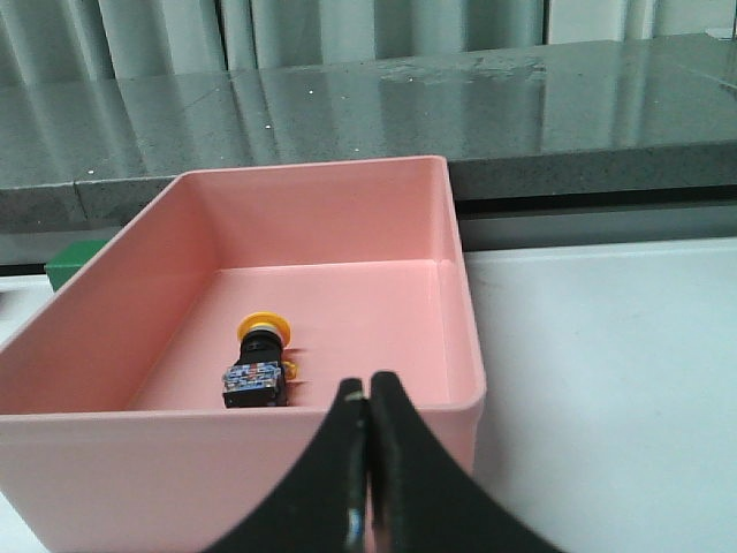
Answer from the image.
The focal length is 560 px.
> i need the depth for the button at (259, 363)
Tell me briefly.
The camera sees the button at (259, 363) at a depth of 35.1 centimetres.
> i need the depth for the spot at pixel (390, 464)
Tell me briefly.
The camera sees the spot at pixel (390, 464) at a depth of 8.0 centimetres.
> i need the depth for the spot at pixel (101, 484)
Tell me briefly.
The camera sees the spot at pixel (101, 484) at a depth of 25.4 centimetres.
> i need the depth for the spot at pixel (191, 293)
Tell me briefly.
The camera sees the spot at pixel (191, 293) at a depth of 48.7 centimetres.
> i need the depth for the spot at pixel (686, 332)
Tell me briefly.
The camera sees the spot at pixel (686, 332) at a depth of 39.6 centimetres.
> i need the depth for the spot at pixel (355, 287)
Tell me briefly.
The camera sees the spot at pixel (355, 287) at a depth of 48.8 centimetres.
